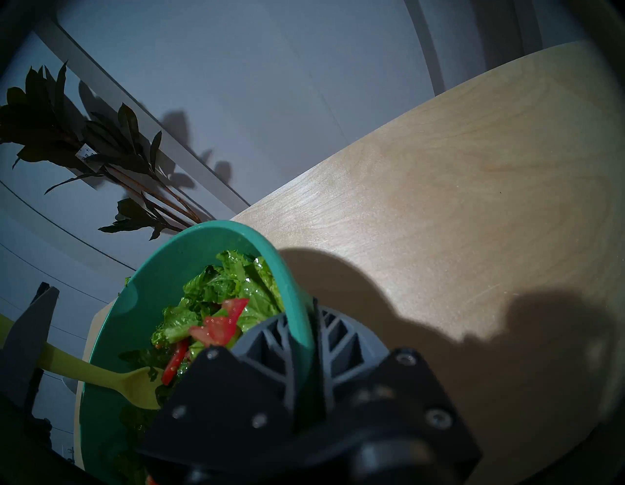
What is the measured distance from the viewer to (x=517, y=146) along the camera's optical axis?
0.150m

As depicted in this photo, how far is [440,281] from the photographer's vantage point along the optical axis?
0.458 feet

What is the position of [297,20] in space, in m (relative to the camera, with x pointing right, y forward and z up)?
(-0.052, 0.868, 0.947)

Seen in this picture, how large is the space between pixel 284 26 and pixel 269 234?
113.7 centimetres

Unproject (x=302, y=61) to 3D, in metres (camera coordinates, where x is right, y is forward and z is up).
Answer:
(-0.032, 1.034, 0.861)

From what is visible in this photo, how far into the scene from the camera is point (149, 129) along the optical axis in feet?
3.599

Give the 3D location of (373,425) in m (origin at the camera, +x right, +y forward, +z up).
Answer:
(0.015, 0.050, -0.042)

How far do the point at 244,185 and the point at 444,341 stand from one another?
159.4cm

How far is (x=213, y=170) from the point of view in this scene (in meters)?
1.449

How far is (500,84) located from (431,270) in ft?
0.672

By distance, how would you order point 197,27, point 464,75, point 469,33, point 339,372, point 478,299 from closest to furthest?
point 339,372
point 478,299
point 197,27
point 469,33
point 464,75

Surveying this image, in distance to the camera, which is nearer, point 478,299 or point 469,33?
point 478,299

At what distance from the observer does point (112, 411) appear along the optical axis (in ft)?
0.492

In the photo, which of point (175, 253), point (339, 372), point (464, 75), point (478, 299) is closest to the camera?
point (339, 372)

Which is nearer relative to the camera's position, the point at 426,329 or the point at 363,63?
the point at 426,329

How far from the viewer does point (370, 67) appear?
102.7cm

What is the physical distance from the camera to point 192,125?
48.15 inches

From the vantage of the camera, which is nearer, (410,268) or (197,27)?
(410,268)

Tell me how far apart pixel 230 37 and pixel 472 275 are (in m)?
1.327

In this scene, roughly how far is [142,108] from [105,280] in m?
1.535

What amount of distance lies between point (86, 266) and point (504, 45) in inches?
129.71

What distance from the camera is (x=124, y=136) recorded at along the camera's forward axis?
37.88 inches

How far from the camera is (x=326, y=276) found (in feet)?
0.608
